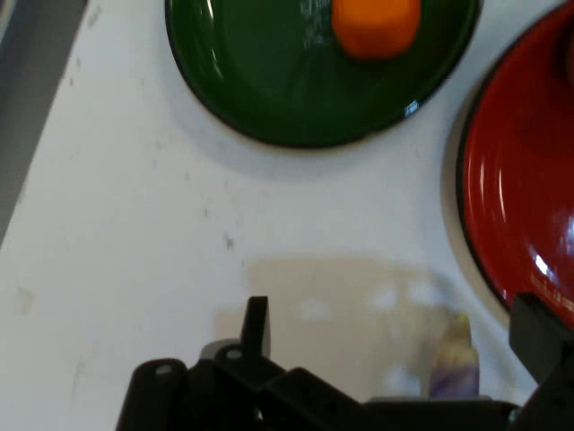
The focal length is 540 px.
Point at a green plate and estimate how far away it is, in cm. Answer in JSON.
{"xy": [260, 99], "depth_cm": 40.7}
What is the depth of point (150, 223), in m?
0.424
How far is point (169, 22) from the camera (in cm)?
39.9
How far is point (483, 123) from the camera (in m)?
0.350
